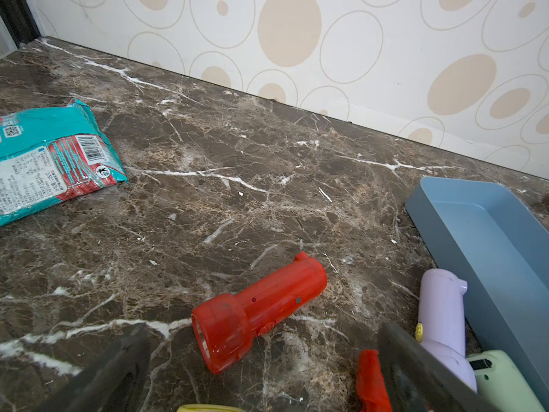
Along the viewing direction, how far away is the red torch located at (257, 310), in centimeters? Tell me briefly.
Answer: Roughly 18cm.
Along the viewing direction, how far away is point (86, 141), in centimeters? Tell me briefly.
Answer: Roughly 23cm.
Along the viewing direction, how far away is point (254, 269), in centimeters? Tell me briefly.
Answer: Roughly 24cm.
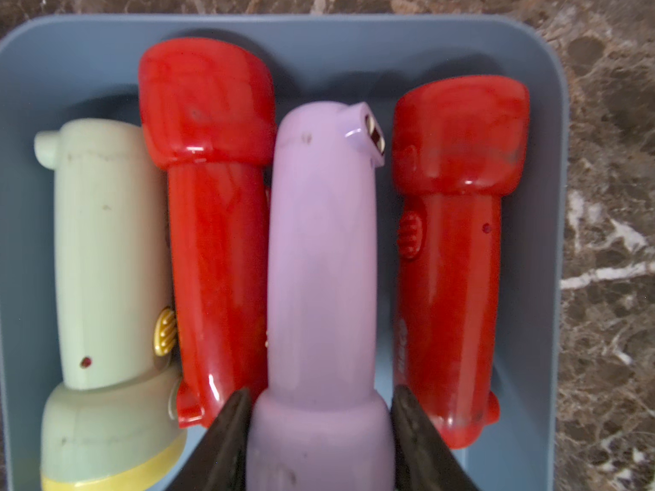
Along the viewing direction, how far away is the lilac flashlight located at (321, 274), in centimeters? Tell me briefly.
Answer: Roughly 8cm.
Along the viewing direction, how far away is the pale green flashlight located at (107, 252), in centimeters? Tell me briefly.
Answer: Roughly 9cm.
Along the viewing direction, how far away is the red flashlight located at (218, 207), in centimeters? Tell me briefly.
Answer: Roughly 9cm.
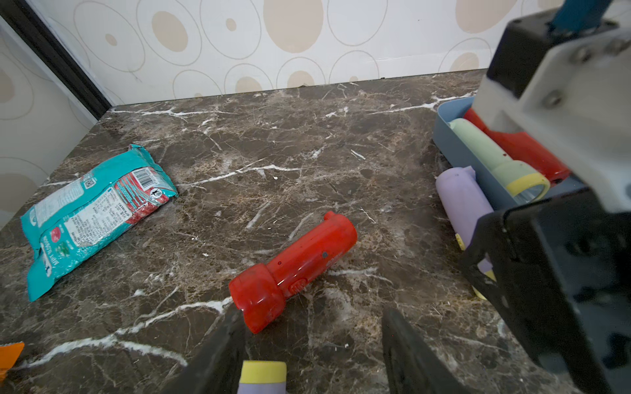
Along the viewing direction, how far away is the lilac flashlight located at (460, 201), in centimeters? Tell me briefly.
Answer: Roughly 22cm.
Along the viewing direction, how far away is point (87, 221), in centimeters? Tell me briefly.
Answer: Roughly 25cm.
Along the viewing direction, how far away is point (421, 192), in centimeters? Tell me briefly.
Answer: Roughly 27cm.
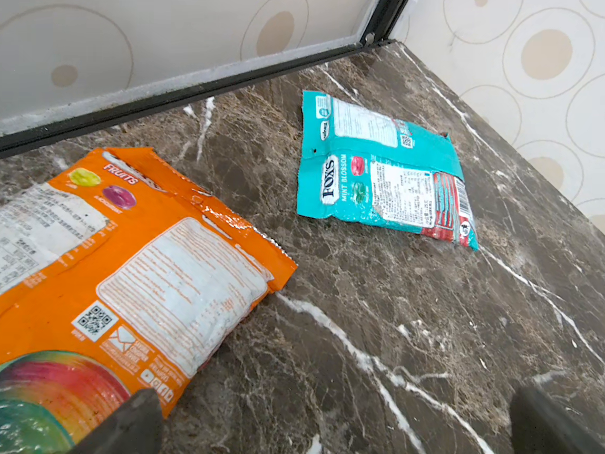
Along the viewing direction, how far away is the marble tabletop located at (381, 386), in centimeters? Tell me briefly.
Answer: Roughly 22cm.
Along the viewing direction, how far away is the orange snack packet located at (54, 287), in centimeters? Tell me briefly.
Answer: Roughly 16cm.
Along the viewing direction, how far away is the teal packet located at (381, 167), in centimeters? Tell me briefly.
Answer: Roughly 29cm.
